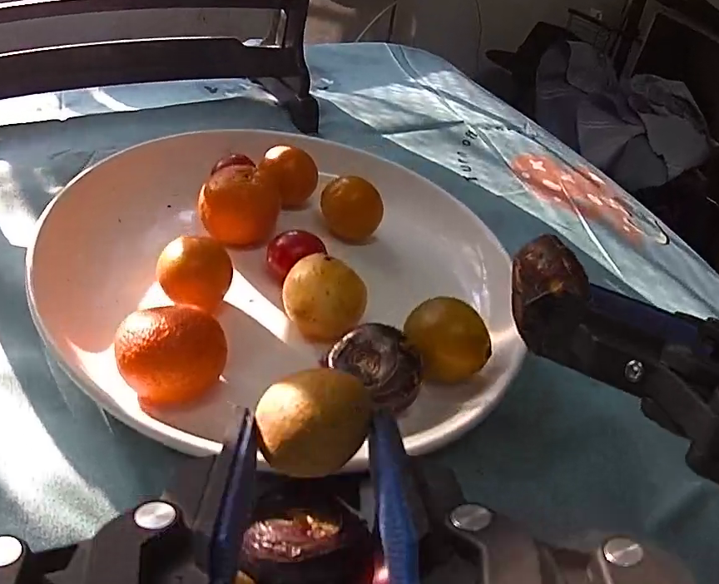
**From where the camera is, is the yellow fruit at (311, 424) the more distant one compared to the white plate at (78, 270)?
Options: Yes | No**
No

**What's the distance to point (20, 66) from the camera position?
Options: 0.207 metres | 0.128 metres | 0.080 metres | 0.334 metres**
0.334 metres

**How far is point (713, 301) from me, looking through this camera?
Options: 0.242 metres | 0.577 metres | 0.373 metres**
0.373 metres

**distance camera point (484, 309)
Options: 0.565 metres | 0.276 metres | 0.395 metres**
0.276 metres

**nearer the camera? point (205, 581) or point (315, 3)
Options: point (315, 3) | point (205, 581)**
point (205, 581)

